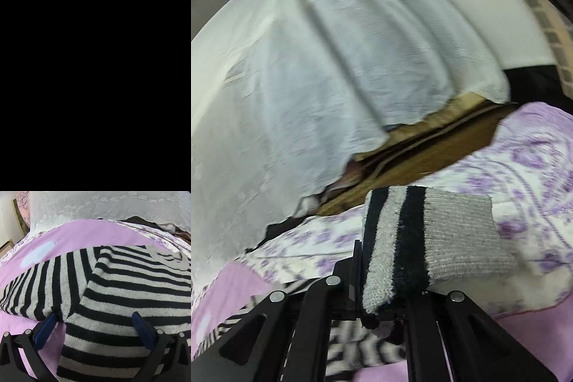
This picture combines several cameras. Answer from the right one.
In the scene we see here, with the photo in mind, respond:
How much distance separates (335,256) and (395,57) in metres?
0.481

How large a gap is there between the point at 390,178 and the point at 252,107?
489 mm

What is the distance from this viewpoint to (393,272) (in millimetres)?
75

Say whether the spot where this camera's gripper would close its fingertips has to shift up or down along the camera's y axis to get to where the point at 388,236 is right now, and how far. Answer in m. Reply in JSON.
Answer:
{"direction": "up", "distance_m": 0.019}

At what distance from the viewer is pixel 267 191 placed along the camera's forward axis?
0.537m

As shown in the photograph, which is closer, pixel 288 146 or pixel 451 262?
pixel 451 262

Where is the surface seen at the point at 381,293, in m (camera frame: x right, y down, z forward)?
(0.000, 0.043, 0.068)

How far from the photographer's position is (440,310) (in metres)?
0.064

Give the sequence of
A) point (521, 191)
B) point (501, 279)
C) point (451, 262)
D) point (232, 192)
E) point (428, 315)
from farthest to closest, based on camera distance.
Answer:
1. point (232, 192)
2. point (521, 191)
3. point (501, 279)
4. point (451, 262)
5. point (428, 315)

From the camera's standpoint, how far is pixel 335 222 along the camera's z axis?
1.299 ft

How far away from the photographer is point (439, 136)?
47.0cm

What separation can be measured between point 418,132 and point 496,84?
1.016 feet

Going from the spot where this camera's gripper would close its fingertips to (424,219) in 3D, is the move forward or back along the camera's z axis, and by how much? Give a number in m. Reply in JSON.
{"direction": "back", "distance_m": 0.033}

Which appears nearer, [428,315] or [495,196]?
[428,315]

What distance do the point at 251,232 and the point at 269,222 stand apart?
12.4 centimetres

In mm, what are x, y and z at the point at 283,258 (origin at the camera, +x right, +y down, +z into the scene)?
(-253, 174, 397)

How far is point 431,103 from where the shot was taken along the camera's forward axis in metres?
0.422

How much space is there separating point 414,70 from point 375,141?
220mm

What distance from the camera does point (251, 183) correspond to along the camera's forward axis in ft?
1.703

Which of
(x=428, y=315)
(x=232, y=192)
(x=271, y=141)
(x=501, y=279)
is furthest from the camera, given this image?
(x=232, y=192)

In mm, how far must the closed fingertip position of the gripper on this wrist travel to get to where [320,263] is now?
240

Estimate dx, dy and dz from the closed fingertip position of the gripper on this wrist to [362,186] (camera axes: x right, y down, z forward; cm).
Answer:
(-4.8, -5.6, 39.8)

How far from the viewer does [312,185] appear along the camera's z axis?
1.691 ft

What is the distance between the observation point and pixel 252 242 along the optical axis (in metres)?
0.616

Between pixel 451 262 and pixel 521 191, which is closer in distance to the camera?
pixel 451 262

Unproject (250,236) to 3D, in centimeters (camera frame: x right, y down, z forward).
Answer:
(-55.7, 18.9, 60.4)

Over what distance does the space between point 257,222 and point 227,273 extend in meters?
0.278
